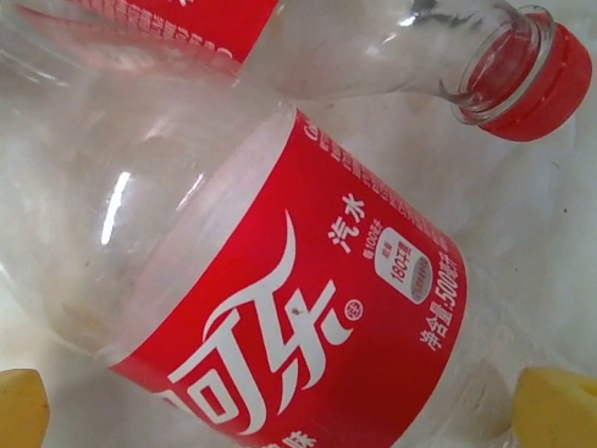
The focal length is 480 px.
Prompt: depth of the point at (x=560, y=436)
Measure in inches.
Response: 3.3 in

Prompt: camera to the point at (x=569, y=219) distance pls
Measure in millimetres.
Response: 178 mm

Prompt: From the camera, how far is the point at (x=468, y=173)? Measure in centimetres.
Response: 16.1 cm

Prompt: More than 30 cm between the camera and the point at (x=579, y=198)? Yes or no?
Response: no

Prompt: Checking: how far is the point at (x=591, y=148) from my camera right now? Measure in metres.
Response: 0.182 m

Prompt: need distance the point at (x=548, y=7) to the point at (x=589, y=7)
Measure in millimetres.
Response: 20 mm

